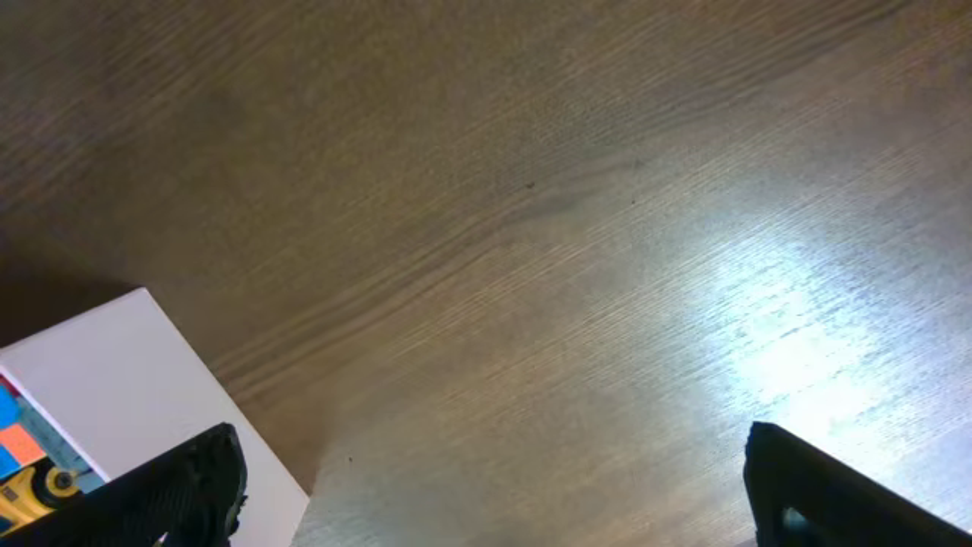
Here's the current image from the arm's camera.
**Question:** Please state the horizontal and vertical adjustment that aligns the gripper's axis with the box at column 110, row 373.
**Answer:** 7.8 inches to the left / 3.4 inches down

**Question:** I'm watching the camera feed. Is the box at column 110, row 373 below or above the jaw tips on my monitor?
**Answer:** above

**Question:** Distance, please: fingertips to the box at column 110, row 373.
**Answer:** 10.1 inches

